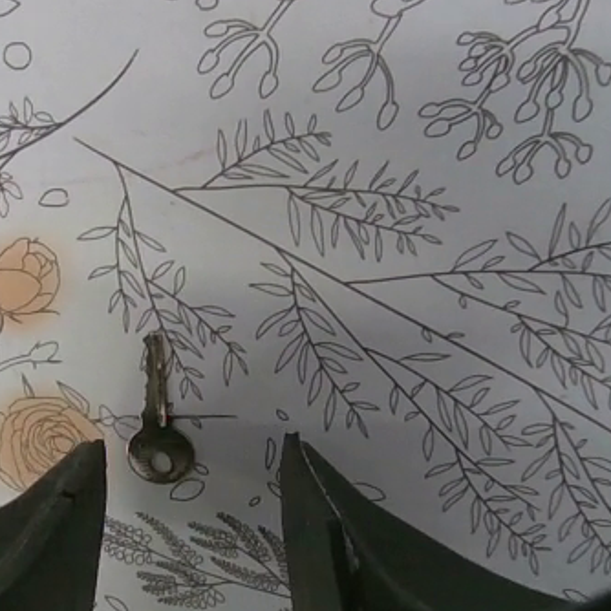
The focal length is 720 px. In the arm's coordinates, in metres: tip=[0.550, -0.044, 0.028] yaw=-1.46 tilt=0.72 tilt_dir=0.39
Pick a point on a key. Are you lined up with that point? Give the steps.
Key: at (158, 432)
Where the gripper would land, going straight down: (205, 443)
Gap right in the picture ≈ -0.011 m
Gap up in the picture ≈ 0.002 m
Picture right, in the arm's axes = (cos(yaw), sin(yaw)) = (cos(-1.46), sin(-1.46)) = (0.111, -0.994)
Picture up, in the arm's axes = (-sin(yaw), cos(yaw)) = (0.994, 0.111)
Move = gap right × picture right + gap up × picture up = -0.011 × (0.111, -0.994) + 0.002 × (0.994, 0.111) = (0.001, 0.011) m
Goal = tip + move = (0.550, -0.044) + (0.001, 0.011) = (0.551, -0.033) m
Distance to move = √(0.001² + 0.011²) = 0.011 m
Lined up (within 0.02 m)? 0.011 < 0.02, so yes
